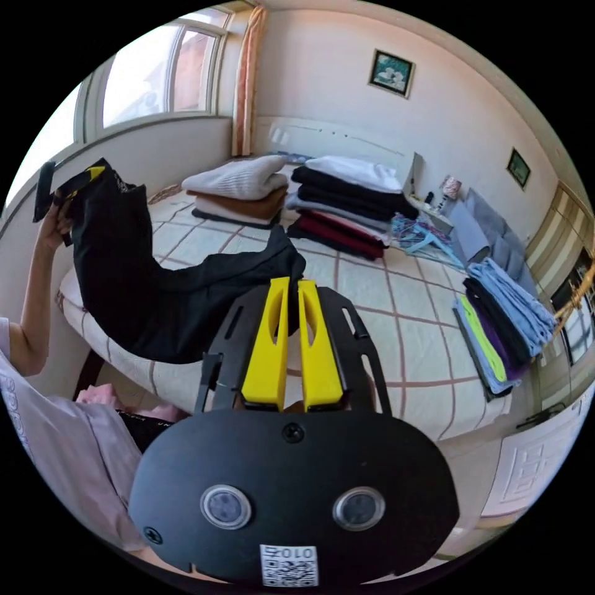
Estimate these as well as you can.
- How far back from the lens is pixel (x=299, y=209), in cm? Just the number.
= 48.8
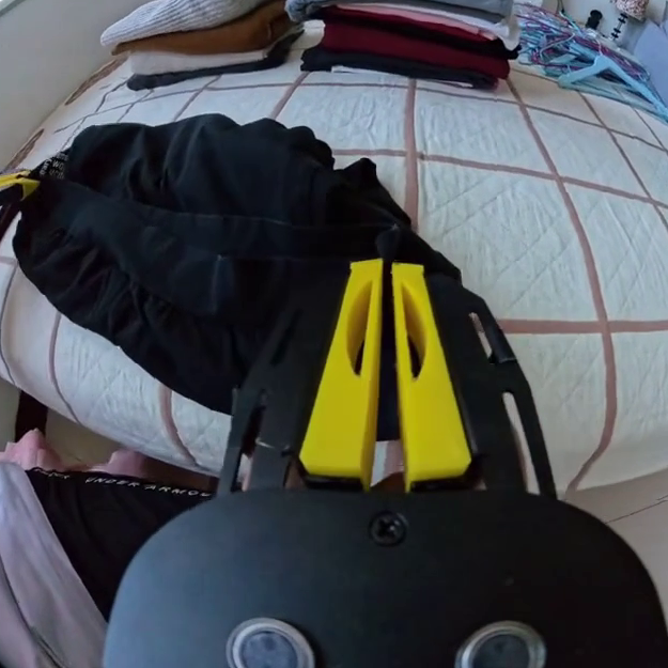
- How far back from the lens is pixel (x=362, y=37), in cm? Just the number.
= 30.3
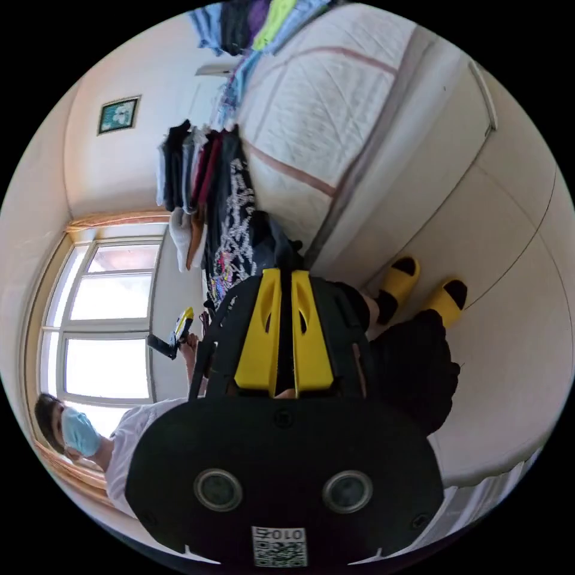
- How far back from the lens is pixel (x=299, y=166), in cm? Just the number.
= 19.1
